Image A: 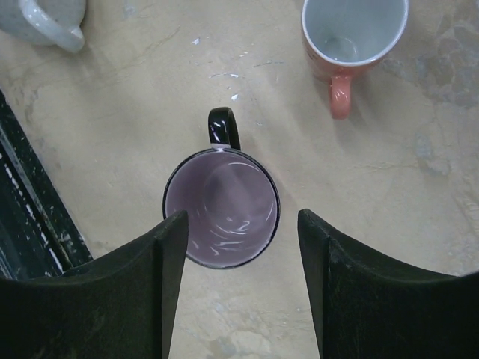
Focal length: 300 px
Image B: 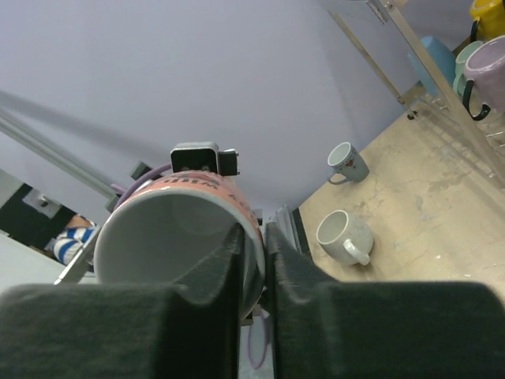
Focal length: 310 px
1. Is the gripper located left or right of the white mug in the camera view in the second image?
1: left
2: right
1
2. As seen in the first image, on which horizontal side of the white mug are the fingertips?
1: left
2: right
2
